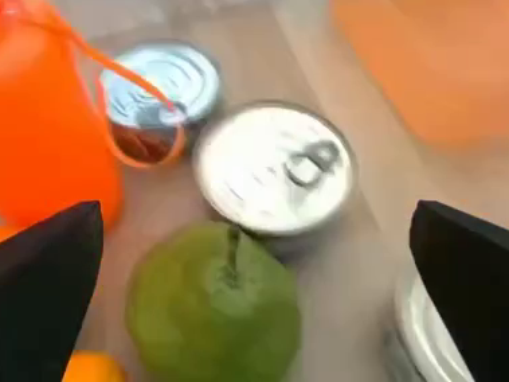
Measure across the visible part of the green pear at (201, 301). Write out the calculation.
Physical size ≈ 7.2 cm
Opposite edges: (126, 301), (297, 301)
Size in pixels = 297 - 126 = 171 px
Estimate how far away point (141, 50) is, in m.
0.310
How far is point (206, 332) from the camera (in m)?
0.161
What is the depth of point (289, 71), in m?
0.335
